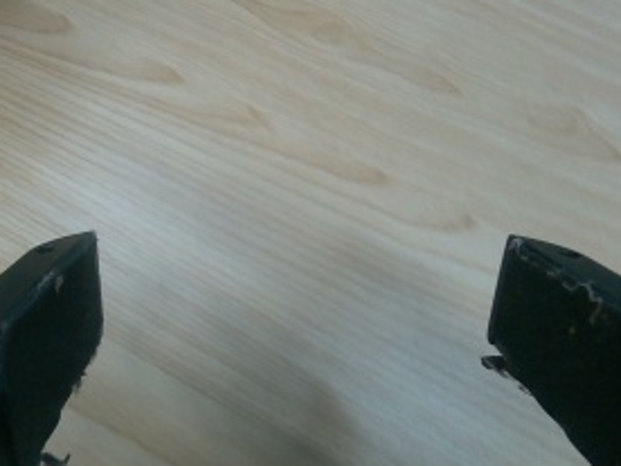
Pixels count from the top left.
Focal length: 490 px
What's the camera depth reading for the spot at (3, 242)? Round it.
5 inches
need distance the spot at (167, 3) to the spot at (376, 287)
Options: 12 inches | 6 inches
6 inches
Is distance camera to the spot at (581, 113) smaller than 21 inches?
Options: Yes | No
Yes
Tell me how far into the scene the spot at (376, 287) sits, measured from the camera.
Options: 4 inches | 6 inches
6 inches
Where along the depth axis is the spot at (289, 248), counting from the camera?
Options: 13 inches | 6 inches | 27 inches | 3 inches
6 inches
